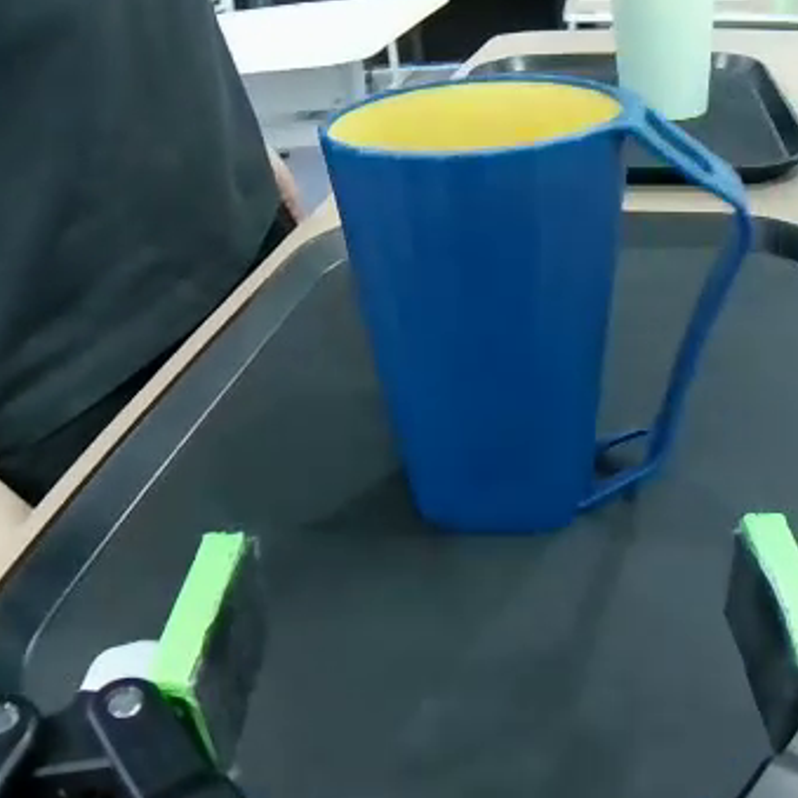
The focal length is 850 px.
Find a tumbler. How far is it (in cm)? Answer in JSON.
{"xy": [660, 3], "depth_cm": 56.3}
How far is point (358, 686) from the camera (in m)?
0.191
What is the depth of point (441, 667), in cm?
19.5
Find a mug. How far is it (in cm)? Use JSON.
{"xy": [500, 297], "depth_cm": 19.5}
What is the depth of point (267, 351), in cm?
33.5
